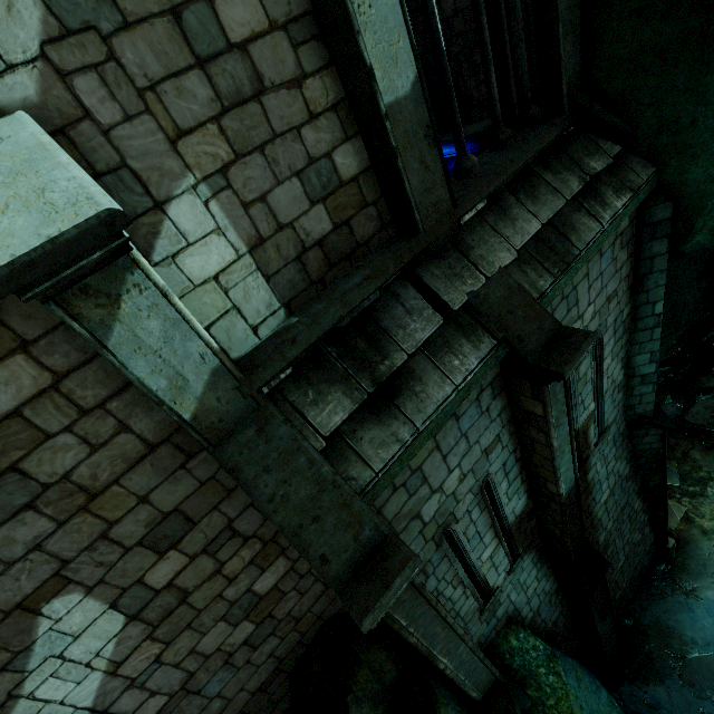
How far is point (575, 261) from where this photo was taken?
4.69 metres

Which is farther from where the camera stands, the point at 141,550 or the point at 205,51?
the point at 141,550

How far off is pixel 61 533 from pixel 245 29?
4489mm

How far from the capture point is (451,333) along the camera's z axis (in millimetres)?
3996

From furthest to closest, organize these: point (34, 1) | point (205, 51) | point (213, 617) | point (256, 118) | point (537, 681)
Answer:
point (537, 681)
point (213, 617)
point (256, 118)
point (205, 51)
point (34, 1)

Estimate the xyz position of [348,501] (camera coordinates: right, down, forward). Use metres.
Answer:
(-0.08, 1.34, 3.31)

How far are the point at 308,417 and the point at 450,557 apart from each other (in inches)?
140

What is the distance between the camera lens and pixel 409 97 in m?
3.47

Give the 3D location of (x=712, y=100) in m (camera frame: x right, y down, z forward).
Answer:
(4.57, -3.29, 4.59)

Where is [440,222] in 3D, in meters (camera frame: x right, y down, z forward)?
(0.96, -1.55, 4.13)

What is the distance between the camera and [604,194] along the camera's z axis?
505 cm

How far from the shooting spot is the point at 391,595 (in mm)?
2928

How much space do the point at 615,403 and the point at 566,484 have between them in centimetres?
349

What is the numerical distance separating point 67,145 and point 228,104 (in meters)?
1.23

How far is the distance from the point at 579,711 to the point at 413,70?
34.3ft

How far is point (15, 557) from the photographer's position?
2.92 metres

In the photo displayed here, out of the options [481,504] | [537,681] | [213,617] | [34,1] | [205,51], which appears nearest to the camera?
[34,1]

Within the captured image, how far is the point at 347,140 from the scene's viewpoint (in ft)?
12.0

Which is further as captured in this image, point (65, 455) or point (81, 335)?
point (65, 455)

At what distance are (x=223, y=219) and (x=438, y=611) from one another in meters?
4.90

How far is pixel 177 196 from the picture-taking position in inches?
115

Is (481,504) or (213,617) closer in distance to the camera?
(213,617)

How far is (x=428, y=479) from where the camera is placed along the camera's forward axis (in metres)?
4.42
